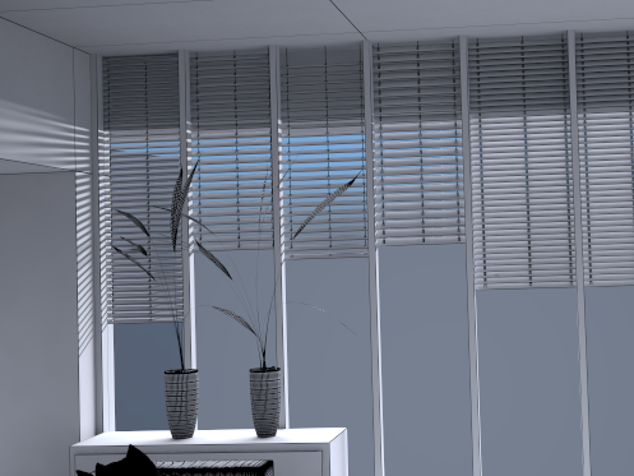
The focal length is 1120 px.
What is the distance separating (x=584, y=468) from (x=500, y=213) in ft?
5.81

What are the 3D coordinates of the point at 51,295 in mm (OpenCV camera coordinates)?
(-1751, 377, 7765)

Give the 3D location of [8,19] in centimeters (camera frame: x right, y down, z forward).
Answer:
(-181, -130, 687)

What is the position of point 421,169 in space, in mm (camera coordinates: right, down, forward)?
(715, -471, 7636)

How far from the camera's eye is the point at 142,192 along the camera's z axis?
8044mm

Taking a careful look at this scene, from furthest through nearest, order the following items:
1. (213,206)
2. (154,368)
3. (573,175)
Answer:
(154,368) → (213,206) → (573,175)

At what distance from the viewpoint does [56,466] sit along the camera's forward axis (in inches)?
305

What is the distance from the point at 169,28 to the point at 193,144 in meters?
1.05

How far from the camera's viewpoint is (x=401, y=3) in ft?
21.3

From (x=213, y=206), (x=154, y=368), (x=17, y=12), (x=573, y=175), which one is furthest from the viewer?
(x=154, y=368)

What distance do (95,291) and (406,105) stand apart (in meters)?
2.51

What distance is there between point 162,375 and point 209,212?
12.5 metres

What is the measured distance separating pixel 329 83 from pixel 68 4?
1.97 metres

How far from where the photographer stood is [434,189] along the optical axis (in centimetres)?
761

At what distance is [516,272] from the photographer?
749 centimetres

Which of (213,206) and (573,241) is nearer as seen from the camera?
(573,241)

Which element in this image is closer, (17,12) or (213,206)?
(17,12)

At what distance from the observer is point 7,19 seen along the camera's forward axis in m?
6.87

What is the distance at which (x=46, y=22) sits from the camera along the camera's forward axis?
6.95 metres

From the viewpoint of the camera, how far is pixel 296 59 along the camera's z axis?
804 cm

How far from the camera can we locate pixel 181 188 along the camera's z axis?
24.6 feet

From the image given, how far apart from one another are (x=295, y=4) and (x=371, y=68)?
49.7 inches

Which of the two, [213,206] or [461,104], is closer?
[461,104]
